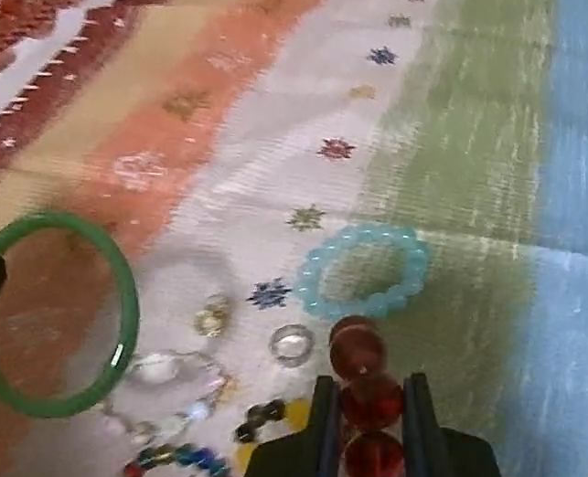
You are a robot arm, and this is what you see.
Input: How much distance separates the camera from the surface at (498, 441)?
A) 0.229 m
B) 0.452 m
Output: A
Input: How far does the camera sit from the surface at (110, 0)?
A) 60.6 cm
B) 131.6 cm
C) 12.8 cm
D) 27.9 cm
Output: A
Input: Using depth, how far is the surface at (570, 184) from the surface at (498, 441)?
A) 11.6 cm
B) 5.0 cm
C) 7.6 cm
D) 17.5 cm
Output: D
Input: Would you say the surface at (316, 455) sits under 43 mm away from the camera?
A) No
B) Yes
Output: A
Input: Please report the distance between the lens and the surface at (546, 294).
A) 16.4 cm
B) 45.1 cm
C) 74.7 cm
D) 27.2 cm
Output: D
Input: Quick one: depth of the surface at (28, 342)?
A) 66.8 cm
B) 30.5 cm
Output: B
